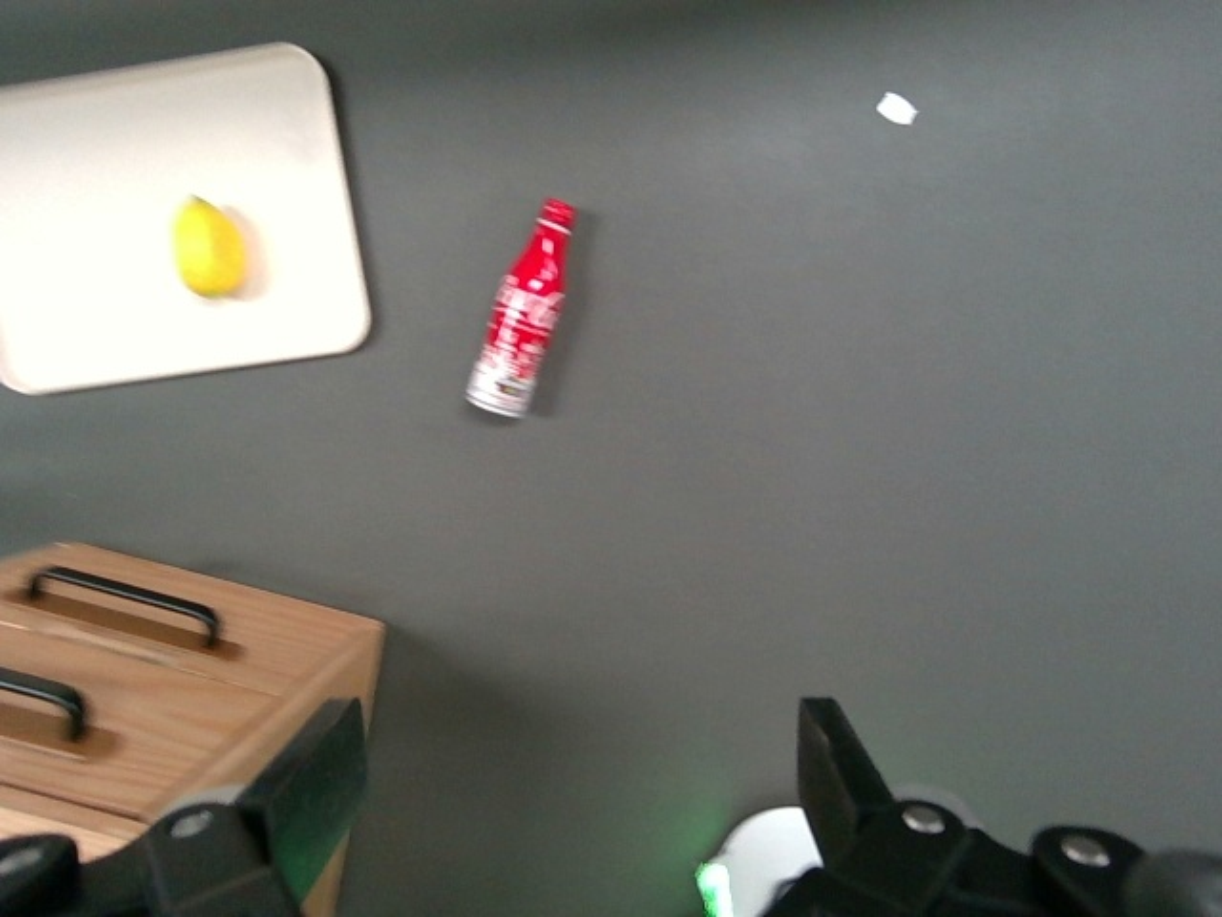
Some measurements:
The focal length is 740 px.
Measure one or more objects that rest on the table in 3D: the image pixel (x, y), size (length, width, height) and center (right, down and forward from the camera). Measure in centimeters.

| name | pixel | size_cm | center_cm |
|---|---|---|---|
| red bottle | [529, 298] | [18.5, 5.4, 4.8] | [-7.1, -12.9, 64.2] |

